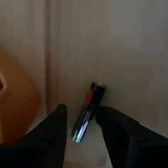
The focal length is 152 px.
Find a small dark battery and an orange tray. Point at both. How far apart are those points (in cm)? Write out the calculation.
Small dark battery: at (87, 112), depth ≈ 10.8 cm
Orange tray: at (17, 101), depth ≈ 9.8 cm
Difference across the image ≈ 4.7 cm
Depth difference = 10.8 - 9.8 = 1.0 cm
Total distance = sqrt(difference across the image^2 + depth difference^2) = sqrt(4.7^2 + 1.0^2) = 4.8 cm
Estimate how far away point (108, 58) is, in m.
0.103
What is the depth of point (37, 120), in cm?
12.2
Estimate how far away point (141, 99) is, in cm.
10.3
